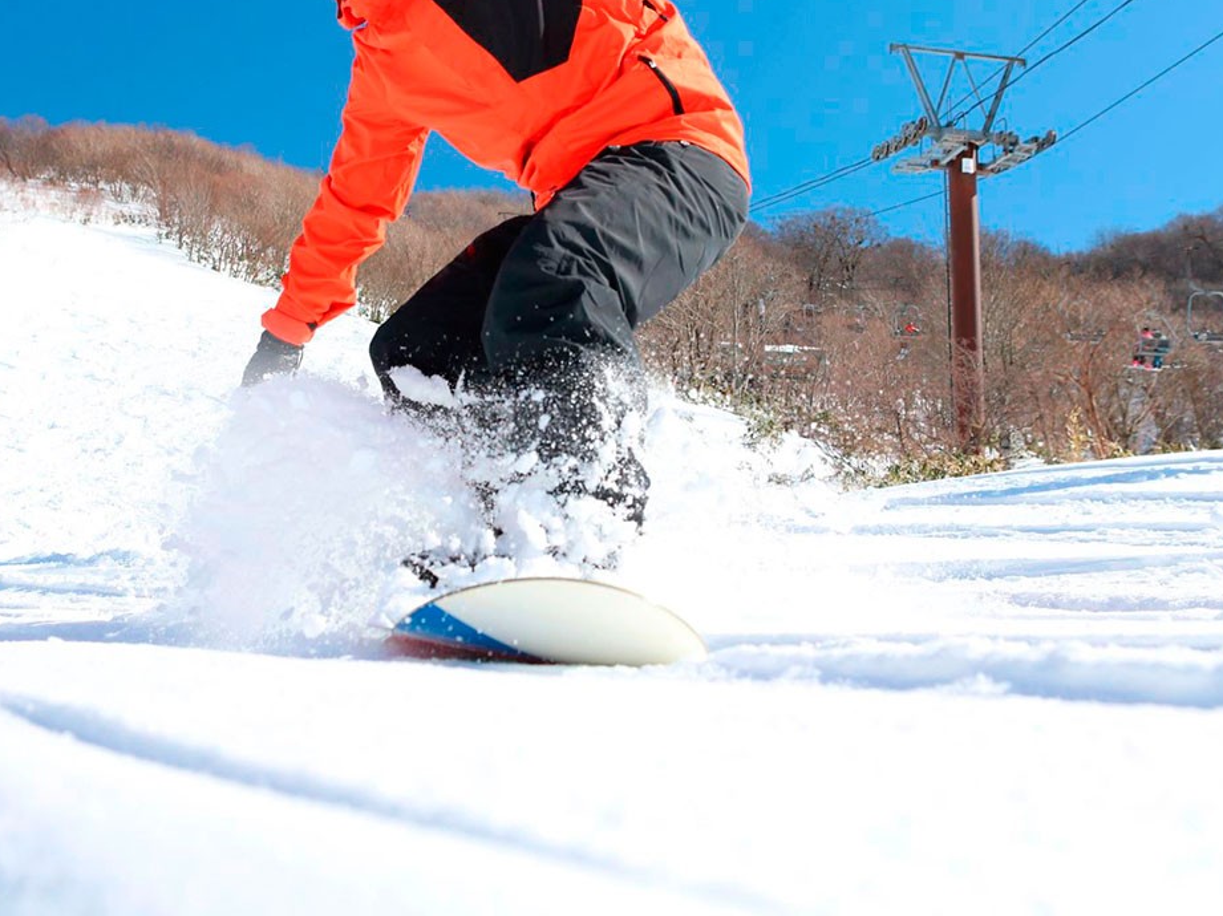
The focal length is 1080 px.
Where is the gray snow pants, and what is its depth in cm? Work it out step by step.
Location: (574, 305)
Opposite edges: (420, 413), (707, 152)
Apparent size = √((707 − 420)² + (413 − 152)²) = 388 px
True size ≈ 59.3 cm
Depth = focal length × true size ÷ apparent size = 1080 × 59.3 ÷ 388 = 165.1 cm
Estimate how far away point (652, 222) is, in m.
1.717
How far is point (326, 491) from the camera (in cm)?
179.0
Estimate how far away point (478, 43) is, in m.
1.954
